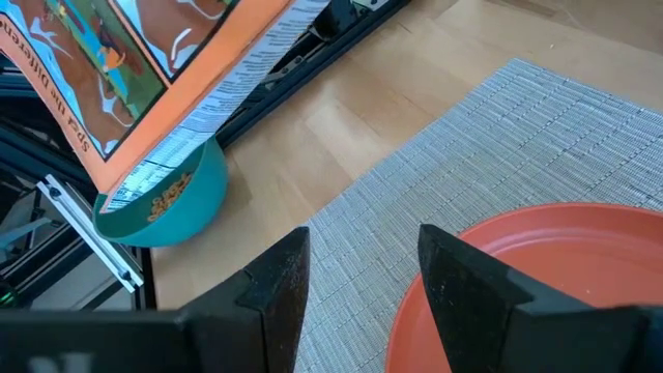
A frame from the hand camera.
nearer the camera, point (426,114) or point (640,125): point (640,125)
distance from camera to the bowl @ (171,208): 307mm
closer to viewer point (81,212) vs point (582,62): point (582,62)
